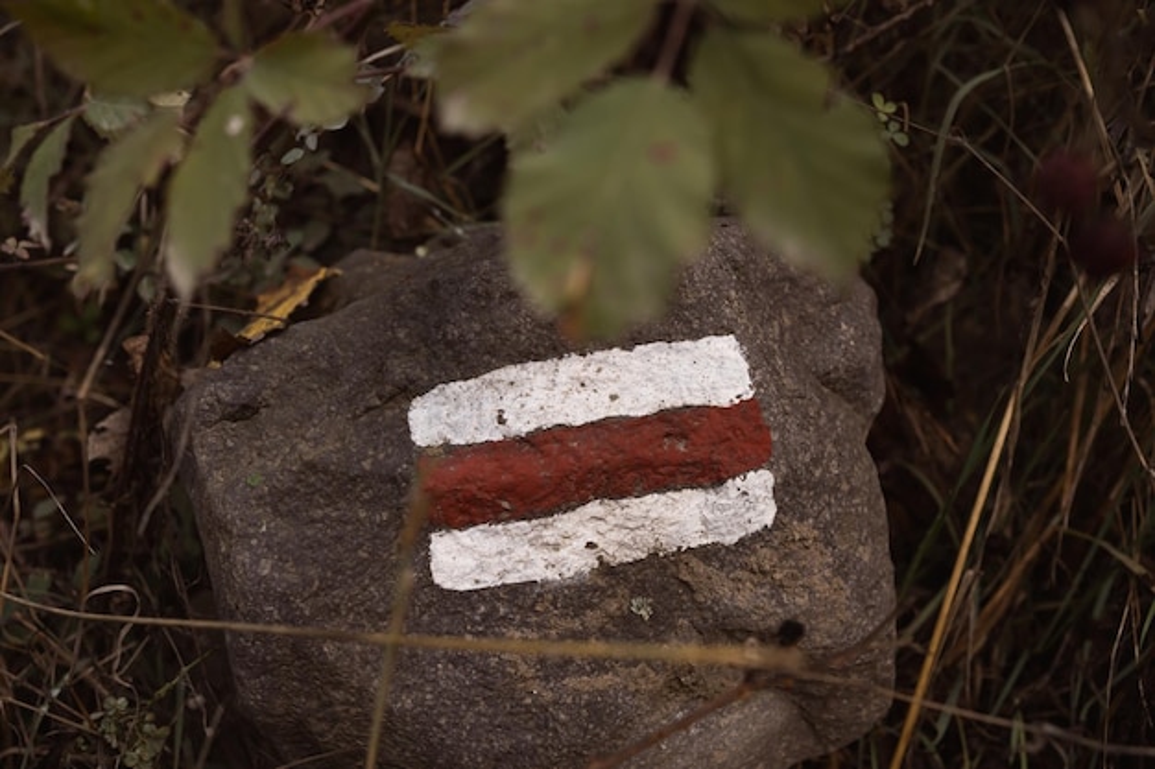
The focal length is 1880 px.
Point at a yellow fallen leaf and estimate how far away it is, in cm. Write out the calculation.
Position in the image: (283, 303)
Edge pixels: (240, 340), (329, 268)
Apparent size = √((329 − 240)² + (340 − 268)²) = 114 px
Actual size ≈ 5.3 cm
Depth = focal length × actual size / apparent size = 1880 × 5.3 / 114 = 87.4 cm
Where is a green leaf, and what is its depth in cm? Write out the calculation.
Position in the image: (611, 207)
Edge pixels: (563, 319), (666, 87)
Apparent size = √((666 − 563)² + (319 − 87)²) = 254 px
Actual size ≈ 7.0 cm
Depth = focal length × actual size / apparent size = 1880 × 7.0 / 254 = 51.8 cm
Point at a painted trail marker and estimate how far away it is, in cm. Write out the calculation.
Position in the image: (591, 461)
Edge pixels: (425, 491), (768, 428)
Apparent size = √((768 − 425)² + (491 − 428)²) = 349 px
Actual size ≈ 13.8 cm
Depth = focal length × actual size / apparent size = 1880 × 13.8 / 349 = 74.3 cm
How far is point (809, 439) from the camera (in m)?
0.764
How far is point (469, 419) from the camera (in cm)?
74.6
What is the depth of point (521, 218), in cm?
52.1
